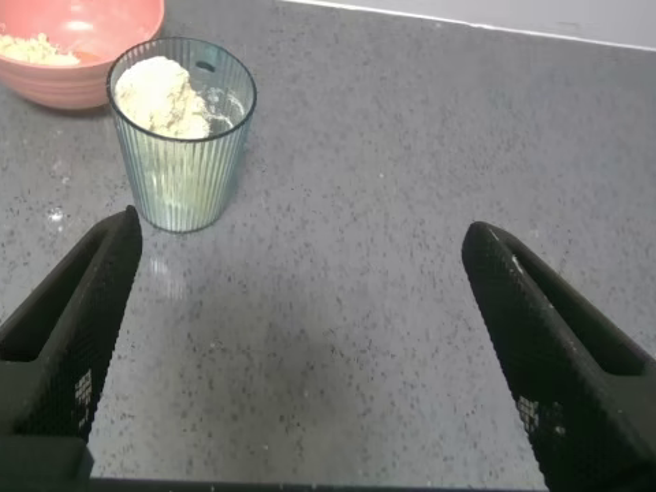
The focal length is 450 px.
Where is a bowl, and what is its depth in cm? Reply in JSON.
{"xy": [55, 40], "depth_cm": 38.3}
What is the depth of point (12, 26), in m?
0.36
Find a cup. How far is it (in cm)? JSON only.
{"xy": [183, 151], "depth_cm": 24.2}
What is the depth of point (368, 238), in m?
0.35
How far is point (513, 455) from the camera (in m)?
0.29
